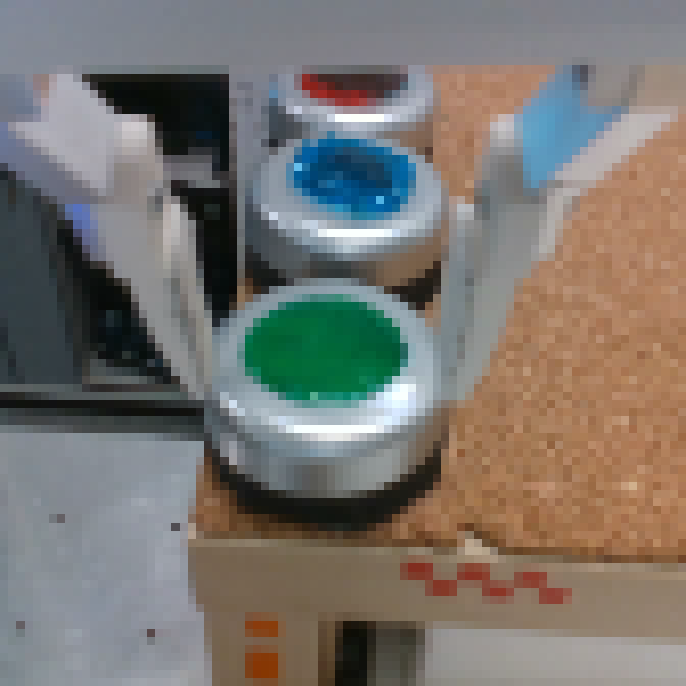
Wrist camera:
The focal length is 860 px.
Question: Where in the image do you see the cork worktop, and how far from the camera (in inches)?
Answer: (551,453), 10.2 in

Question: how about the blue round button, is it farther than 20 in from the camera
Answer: no

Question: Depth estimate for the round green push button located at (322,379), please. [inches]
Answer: 8.8 in

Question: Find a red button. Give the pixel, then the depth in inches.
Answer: (355,93), 13.2 in

